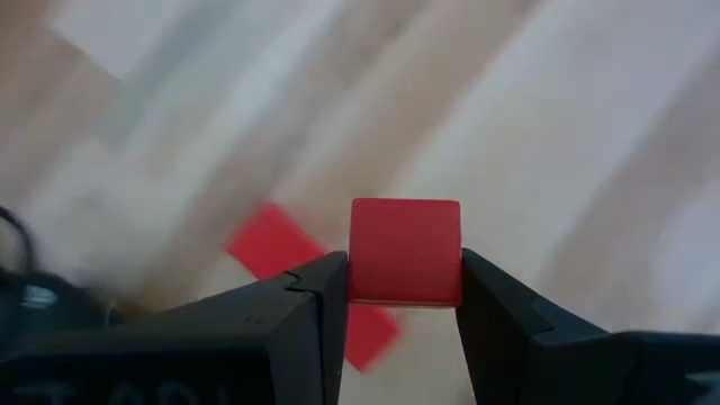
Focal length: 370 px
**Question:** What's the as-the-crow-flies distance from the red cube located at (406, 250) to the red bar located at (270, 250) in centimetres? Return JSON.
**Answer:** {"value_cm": 9.8}

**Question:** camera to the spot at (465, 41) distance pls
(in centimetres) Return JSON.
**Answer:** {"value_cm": 18.5}

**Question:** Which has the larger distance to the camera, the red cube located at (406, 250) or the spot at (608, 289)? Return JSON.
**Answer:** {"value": "spot at (608, 289)"}

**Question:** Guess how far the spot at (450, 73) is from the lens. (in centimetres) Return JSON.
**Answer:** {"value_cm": 18.5}

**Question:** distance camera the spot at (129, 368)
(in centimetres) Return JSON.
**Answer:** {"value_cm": 3.5}

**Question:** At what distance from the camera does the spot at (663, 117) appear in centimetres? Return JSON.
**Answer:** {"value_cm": 19.6}

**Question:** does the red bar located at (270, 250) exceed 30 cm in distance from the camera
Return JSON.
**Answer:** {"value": false}

